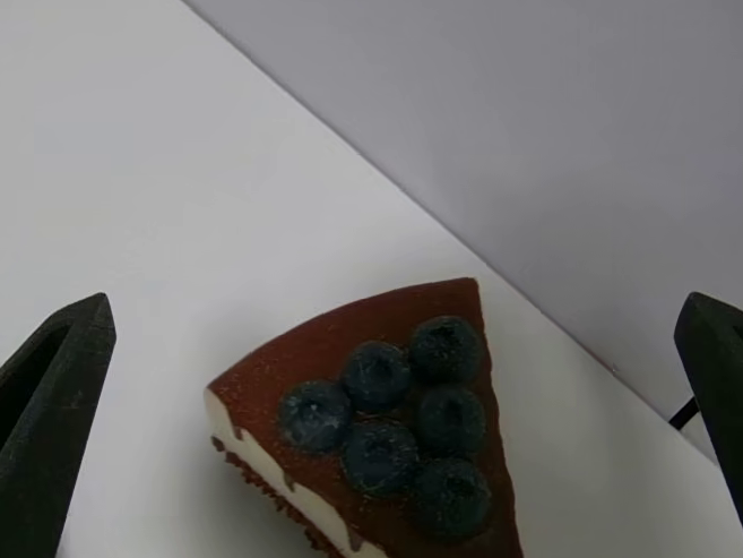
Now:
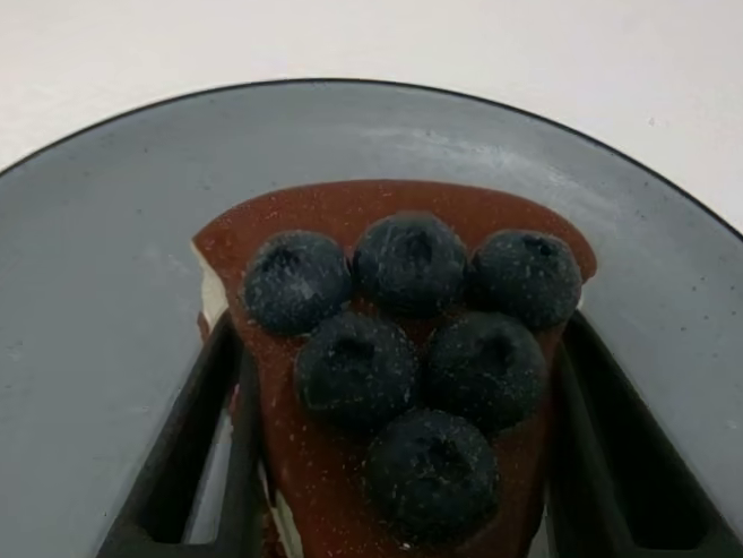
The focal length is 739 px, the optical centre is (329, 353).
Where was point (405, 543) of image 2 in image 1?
on the gripper
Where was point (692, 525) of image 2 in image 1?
on the gripper
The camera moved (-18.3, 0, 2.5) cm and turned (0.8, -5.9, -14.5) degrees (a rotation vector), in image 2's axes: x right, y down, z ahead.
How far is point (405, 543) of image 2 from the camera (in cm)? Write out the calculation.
In image 1: it moves with the camera, so can't triangulate
Depth by eye ~ 9.8 cm
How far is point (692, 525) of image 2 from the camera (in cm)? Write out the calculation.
In image 1: it moves with the camera, so can't triangulate
Depth by eye ~ 9.0 cm
